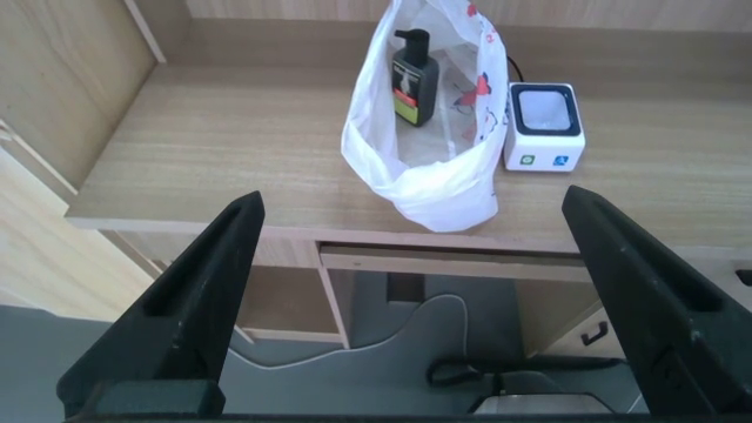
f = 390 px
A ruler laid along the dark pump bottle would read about 13.4 cm.
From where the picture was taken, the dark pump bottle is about 52.2 cm away.
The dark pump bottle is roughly 6.3 cm across.
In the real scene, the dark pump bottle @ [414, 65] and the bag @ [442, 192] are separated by 20.1 cm, point to point.
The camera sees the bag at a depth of 42.8 cm.
